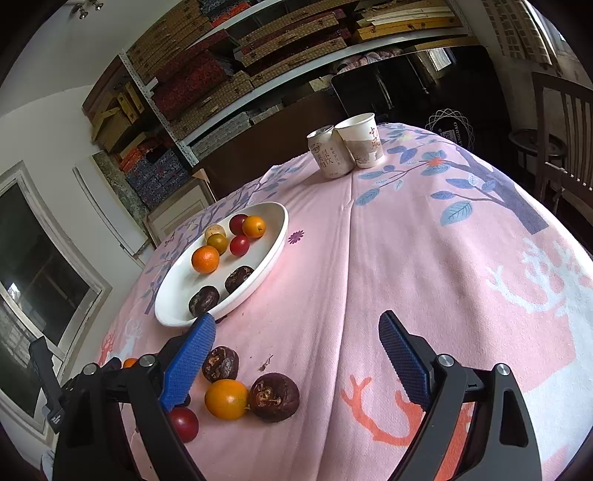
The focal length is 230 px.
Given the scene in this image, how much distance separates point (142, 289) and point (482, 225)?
0.679 metres

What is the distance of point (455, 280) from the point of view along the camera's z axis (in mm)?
147

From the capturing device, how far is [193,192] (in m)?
1.248

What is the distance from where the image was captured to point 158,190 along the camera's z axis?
139.4 centimetres

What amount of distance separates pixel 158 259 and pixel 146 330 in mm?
333

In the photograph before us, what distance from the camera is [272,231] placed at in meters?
0.345

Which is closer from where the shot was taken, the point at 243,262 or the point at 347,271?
the point at 347,271

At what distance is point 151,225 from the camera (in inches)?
54.84

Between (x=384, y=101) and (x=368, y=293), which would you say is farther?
(x=384, y=101)

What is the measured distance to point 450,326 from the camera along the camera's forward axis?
0.419 feet

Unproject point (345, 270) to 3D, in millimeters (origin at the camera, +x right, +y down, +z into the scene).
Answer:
(48, 18, 224)

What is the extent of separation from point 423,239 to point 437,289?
57 mm

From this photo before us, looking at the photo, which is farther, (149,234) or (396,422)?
(149,234)

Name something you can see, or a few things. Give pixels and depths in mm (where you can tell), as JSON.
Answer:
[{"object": "red fruit", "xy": [184, 424], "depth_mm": 141}, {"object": "chair", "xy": [541, 135]}, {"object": "drink can", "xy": [330, 154], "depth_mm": 369}, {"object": "dark fruit", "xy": [274, 397], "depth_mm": 138}, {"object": "paper cup", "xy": [361, 141], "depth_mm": 328}, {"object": "white oval plate", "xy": [178, 285], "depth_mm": 369}]

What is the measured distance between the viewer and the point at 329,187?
1.260ft

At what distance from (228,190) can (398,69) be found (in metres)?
2.170

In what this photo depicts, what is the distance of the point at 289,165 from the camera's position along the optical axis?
0.594 meters

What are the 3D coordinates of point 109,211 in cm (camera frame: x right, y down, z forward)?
(-131.0, -28.4, 117.0)
